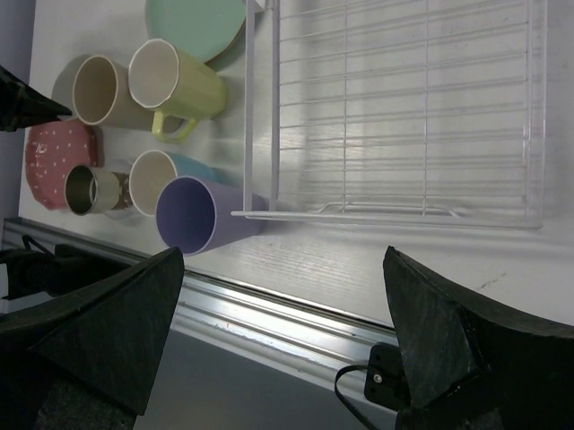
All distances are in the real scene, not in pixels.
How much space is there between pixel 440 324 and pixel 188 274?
0.50 m

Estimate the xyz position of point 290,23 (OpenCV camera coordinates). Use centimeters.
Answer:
(-0.5, -25.1, 46.3)

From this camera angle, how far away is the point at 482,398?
0.07 meters

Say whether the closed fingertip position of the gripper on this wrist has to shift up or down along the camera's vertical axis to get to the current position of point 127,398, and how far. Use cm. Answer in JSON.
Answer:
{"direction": "down", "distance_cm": 3.6}

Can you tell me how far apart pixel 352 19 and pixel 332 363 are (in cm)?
42.7

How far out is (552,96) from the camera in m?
0.34

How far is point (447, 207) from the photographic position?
38.1cm

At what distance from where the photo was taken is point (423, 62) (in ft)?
1.29

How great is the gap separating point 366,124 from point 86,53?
551mm

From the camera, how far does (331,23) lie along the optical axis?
439 millimetres

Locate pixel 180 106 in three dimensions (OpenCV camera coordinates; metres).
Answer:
(-0.139, -0.132, 0.431)

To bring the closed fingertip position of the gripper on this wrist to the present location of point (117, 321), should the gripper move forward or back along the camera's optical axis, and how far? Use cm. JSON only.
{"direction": "back", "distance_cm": 5.3}

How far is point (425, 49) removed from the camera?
1.287 ft

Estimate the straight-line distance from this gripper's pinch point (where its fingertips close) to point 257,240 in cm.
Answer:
34.2

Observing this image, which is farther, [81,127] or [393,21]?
[81,127]

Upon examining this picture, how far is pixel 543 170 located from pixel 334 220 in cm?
22.4

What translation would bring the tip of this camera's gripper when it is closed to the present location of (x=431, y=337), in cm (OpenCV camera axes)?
(4.3, 1.6, -5.2)

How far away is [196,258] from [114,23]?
439 millimetres

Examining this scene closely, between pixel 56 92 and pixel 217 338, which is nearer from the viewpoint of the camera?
pixel 217 338

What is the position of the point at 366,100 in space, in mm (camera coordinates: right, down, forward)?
(86, -135, 421)

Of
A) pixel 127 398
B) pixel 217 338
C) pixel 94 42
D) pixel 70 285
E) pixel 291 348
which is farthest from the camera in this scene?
pixel 94 42

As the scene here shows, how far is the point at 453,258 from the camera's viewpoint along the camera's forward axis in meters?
0.38

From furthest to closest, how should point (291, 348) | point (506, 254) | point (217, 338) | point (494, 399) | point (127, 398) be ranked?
point (217, 338) → point (291, 348) → point (506, 254) → point (127, 398) → point (494, 399)

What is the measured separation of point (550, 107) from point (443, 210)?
0.464 feet

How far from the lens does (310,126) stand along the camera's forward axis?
452 mm

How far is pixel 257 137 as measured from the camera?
48.6cm
